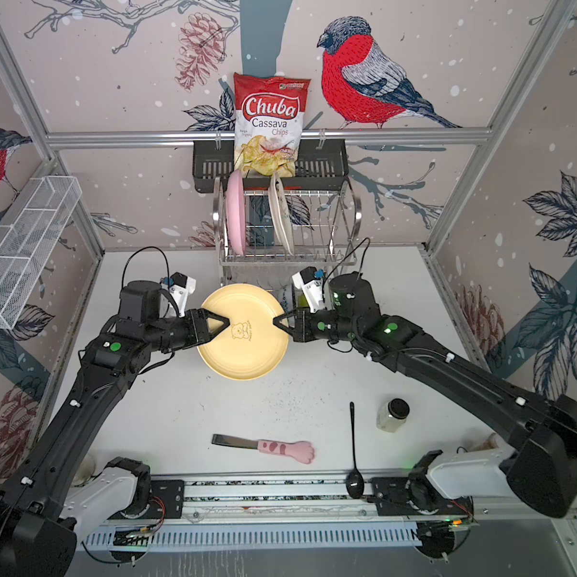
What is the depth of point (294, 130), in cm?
86.9
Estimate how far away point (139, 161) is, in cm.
102.9
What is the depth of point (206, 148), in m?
0.945
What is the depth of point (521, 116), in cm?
87.7
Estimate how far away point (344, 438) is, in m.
0.828
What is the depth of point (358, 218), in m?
0.765
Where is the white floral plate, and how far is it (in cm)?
(278, 194), 86.2 cm
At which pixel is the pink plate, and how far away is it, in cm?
(235, 199), 71.2 cm
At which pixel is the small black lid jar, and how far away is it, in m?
(391, 415), 0.773 m
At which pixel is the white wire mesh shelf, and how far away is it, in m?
(14, 256), 0.788 m
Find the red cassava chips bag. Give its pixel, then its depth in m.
(268, 115), 0.841 m
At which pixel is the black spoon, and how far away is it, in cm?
(355, 486), 76.2 cm
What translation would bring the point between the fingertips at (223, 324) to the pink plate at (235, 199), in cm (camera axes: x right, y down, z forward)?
2.5, -25.7, -2.0
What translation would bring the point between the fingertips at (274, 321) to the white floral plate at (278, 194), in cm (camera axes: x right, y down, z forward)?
1.7, -30.0, 9.8
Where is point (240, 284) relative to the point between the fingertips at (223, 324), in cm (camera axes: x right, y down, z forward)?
3.4, -8.3, 1.9
